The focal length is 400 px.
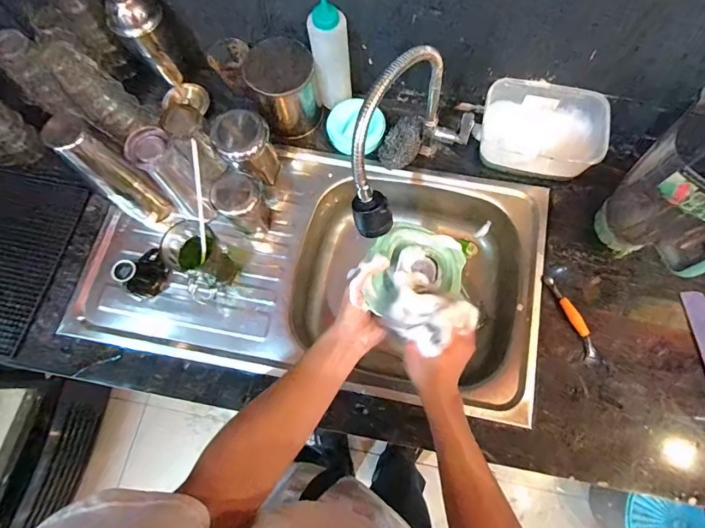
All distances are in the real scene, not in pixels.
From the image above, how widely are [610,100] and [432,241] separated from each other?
1.338ft

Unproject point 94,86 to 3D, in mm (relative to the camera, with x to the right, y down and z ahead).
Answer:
(-350, -243, 578)

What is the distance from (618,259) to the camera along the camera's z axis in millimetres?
651

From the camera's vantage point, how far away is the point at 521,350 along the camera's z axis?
2.006ft

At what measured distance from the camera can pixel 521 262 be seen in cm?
65.8

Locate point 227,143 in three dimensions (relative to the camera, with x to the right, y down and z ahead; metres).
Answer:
(-0.189, -0.186, 0.635)

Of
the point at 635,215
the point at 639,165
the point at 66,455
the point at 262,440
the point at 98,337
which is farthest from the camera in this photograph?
the point at 66,455

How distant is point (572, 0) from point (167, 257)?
65.7cm

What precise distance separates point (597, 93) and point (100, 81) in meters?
0.751

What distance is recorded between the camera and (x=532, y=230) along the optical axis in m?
0.662

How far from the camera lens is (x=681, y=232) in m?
0.532

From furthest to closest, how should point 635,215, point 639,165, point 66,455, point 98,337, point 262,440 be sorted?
point 66,455 > point 98,337 > point 635,215 > point 639,165 > point 262,440

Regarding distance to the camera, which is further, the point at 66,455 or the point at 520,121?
the point at 66,455

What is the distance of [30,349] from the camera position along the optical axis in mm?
666

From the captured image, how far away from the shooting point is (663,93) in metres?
0.608

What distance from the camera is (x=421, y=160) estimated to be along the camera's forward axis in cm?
74.3

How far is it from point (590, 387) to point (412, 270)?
347 millimetres

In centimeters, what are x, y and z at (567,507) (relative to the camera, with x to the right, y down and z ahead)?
(75.3, 84.8, 134.8)

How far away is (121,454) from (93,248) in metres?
1.062

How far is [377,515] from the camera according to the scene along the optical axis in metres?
0.523

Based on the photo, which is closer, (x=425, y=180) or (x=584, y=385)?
(x=584, y=385)

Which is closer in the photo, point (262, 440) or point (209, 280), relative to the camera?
point (262, 440)

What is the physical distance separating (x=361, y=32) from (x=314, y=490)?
68.0cm
